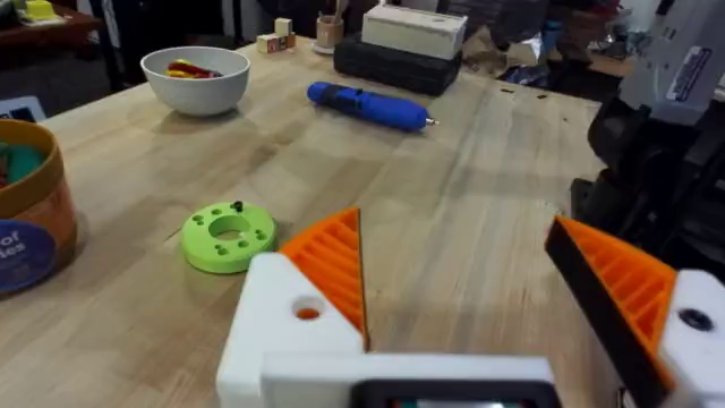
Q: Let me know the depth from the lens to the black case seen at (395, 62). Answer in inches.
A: 30.8 in.
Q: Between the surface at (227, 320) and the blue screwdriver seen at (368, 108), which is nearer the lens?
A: The surface at (227, 320).
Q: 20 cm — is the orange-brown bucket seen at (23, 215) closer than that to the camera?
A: No.
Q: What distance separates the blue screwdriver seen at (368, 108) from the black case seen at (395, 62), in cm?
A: 18.6 cm.
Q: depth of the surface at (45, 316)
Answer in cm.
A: 32.1 cm.
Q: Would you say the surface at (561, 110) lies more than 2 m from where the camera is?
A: No.
